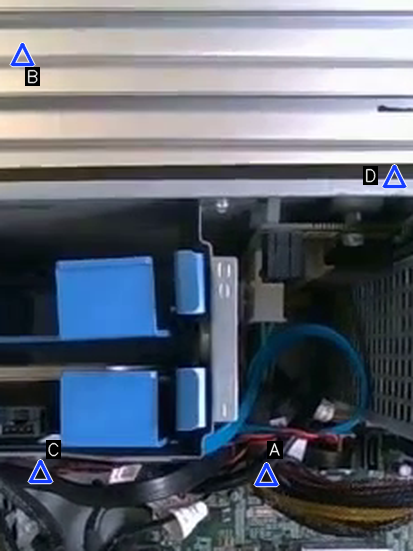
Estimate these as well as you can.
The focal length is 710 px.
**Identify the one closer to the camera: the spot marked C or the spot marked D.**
the spot marked D

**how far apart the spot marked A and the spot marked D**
13.0 cm

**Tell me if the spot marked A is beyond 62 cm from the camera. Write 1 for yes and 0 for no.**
0

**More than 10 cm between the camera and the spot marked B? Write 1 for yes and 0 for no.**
1

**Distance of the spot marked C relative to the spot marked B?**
21.0 cm

